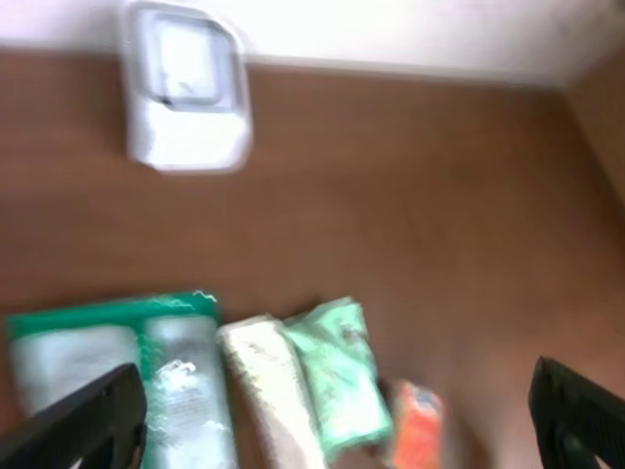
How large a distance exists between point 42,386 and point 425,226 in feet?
1.383

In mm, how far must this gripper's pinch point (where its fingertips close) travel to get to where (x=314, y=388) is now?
280

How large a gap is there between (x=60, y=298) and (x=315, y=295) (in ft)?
0.715

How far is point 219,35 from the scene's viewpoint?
392 mm

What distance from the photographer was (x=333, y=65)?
57.7cm

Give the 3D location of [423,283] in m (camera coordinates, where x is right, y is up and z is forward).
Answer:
(0.133, -0.058, 0.496)

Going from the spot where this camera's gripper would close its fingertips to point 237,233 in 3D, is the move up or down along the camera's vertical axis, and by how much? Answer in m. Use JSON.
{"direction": "up", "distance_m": 0.035}

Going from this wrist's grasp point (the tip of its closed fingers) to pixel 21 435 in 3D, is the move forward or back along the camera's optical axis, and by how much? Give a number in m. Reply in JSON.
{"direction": "back", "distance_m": 0.029}

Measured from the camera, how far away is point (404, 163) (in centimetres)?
56.3

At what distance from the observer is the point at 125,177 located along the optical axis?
393mm

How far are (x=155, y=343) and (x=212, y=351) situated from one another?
4.9 centimetres

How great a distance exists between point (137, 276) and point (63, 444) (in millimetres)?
312

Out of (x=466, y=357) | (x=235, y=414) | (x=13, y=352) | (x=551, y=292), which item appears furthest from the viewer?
(x=551, y=292)

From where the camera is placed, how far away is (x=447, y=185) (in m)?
0.586

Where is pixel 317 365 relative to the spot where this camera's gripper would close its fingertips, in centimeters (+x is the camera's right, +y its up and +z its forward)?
(-0.1, -7.9, 26.9)

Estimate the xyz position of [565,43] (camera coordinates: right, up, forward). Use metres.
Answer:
(0.460, 0.346, 0.732)

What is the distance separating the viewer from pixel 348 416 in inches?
14.01

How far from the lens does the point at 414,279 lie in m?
0.492

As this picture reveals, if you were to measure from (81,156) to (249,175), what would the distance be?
0.152 meters

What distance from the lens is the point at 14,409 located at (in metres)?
0.297

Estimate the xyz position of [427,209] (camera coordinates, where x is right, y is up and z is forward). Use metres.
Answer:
(0.153, 0.033, 0.550)

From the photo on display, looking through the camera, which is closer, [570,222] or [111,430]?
[111,430]

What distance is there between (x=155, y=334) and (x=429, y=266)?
12.56 inches

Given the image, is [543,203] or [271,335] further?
[543,203]

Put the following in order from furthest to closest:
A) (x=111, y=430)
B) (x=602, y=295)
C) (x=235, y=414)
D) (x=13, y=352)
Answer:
(x=602, y=295) → (x=235, y=414) → (x=13, y=352) → (x=111, y=430)

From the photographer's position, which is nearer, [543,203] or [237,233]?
[237,233]

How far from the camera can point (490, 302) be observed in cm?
53.2
